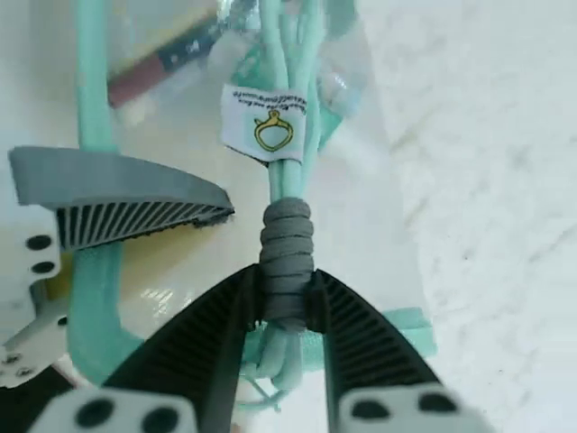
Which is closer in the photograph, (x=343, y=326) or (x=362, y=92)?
(x=343, y=326)

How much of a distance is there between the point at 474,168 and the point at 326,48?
4.39 inches

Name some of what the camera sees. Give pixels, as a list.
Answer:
- grey-wrapped teal cord [287,244]

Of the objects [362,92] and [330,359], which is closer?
[330,359]

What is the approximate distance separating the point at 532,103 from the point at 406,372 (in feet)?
0.682

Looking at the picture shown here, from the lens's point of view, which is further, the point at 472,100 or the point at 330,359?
the point at 472,100

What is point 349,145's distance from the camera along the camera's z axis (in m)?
0.237

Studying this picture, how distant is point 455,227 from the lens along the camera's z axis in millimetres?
252

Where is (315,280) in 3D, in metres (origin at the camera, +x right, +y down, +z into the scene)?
(0.006, 0.020, 0.128)

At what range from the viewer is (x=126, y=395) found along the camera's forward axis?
7.6cm

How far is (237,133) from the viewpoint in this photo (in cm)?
14.1

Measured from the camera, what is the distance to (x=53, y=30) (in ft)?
0.698

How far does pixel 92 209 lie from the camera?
4.58 inches

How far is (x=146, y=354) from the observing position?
0.299ft

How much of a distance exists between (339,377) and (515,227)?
21.1 centimetres

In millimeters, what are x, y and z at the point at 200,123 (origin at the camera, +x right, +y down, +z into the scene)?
(-54, -53, 230)

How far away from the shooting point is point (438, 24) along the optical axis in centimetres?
22.0

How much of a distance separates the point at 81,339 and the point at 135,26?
0.535 ft
